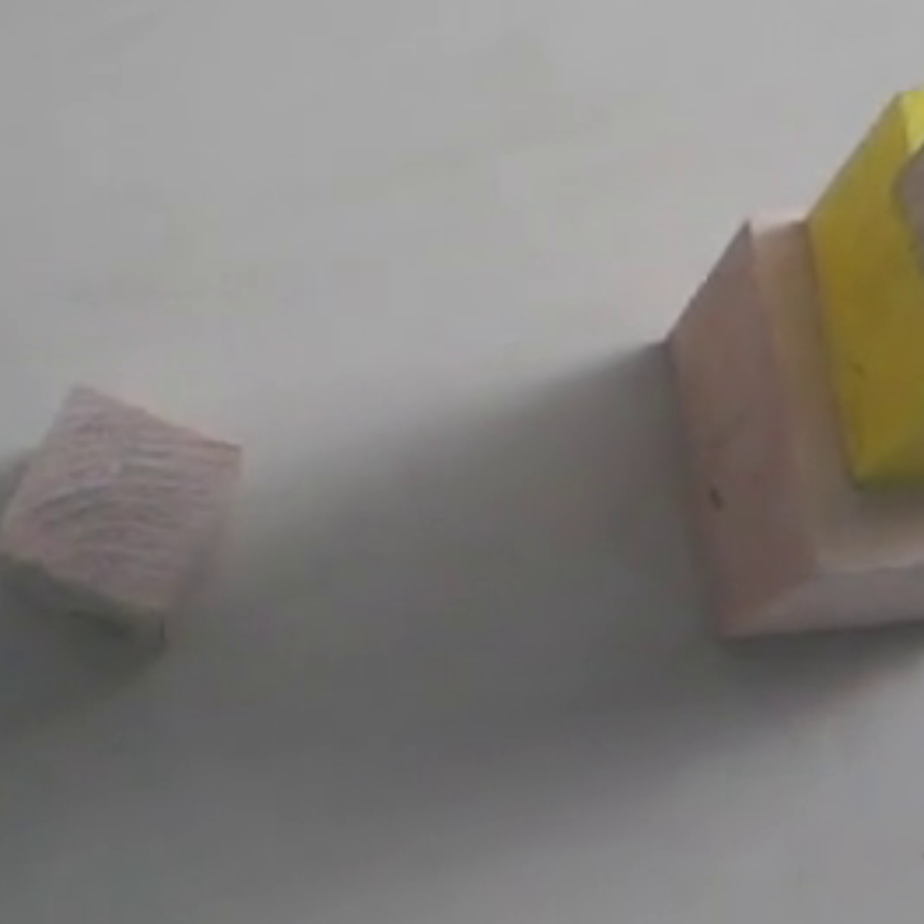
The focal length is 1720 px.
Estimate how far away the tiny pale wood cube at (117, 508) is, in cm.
34.2
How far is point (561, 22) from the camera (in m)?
0.472
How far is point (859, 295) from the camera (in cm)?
33.1
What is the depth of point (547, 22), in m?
0.471
